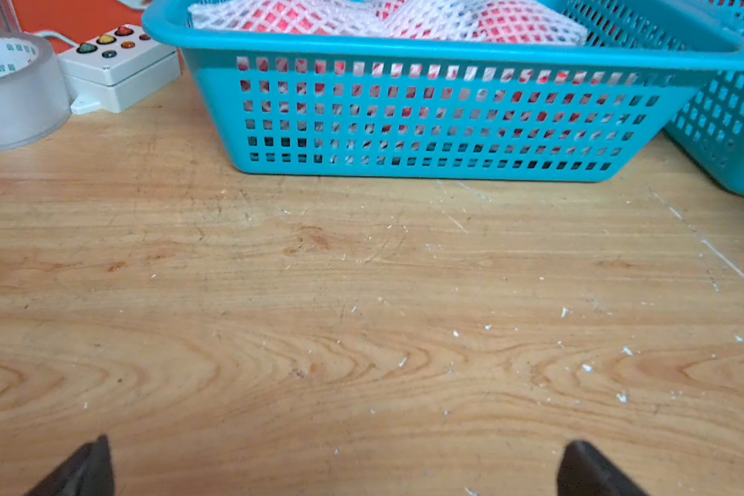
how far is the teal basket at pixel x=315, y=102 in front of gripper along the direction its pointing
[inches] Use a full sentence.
The approach depth from the fingertips to the teal basket at pixel x=315, y=102 is about 8.0 inches.

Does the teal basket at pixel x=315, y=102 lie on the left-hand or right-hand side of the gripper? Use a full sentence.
Relative to my fingers, the teal basket at pixel x=315, y=102 is on my left.

